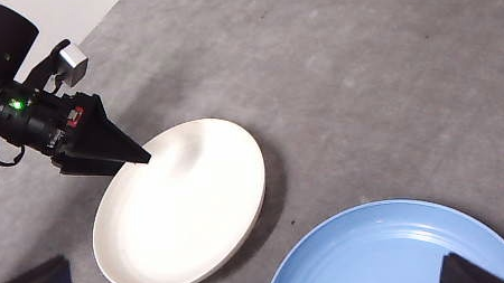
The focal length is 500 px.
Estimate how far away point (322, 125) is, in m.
0.52
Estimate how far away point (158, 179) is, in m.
0.57
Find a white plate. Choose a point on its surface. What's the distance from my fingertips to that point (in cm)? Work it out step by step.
Where the fingertips would meet: at (259, 270), depth ~ 12.3 cm
White plate: at (177, 213), depth ~ 52.6 cm
Forward = object depth - fingertip depth = 52.6 - 12.3 = 40.3 cm
Right of the fingertips ~ -8.2 cm
Down from the fingertips ~ 3.7 cm
Straight-line distance = sqrt(forward**2 + right**2 + down**2) = sqrt(40.3**2 + (-8.2)**2 + 3.7**2) = 41.3 cm
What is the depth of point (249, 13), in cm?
69.2
